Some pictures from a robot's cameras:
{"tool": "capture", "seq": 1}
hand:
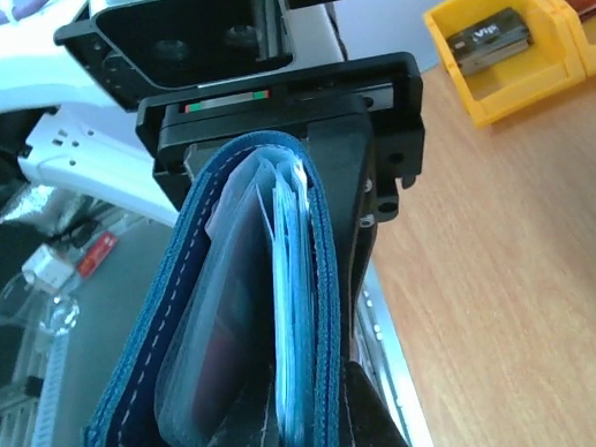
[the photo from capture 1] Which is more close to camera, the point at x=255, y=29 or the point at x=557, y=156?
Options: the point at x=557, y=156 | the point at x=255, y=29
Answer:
the point at x=255, y=29
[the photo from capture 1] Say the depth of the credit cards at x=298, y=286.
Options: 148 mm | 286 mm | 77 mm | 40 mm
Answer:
77 mm
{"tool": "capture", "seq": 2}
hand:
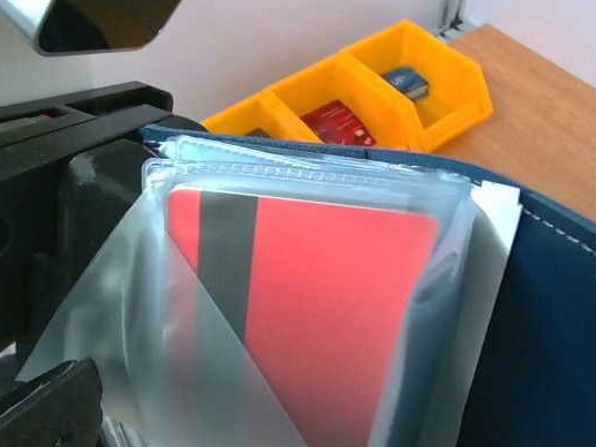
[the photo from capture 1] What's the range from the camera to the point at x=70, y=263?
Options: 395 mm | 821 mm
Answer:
821 mm
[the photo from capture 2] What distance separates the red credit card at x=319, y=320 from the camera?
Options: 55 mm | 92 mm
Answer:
92 mm
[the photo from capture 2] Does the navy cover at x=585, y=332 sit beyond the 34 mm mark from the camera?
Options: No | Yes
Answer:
Yes
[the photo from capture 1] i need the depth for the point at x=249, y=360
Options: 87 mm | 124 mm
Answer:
87 mm
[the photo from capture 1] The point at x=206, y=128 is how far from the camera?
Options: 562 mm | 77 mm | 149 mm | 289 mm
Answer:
149 mm
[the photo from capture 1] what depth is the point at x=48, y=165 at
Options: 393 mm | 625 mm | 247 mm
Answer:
393 mm
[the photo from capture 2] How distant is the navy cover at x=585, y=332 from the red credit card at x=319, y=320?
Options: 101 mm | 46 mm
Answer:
46 mm
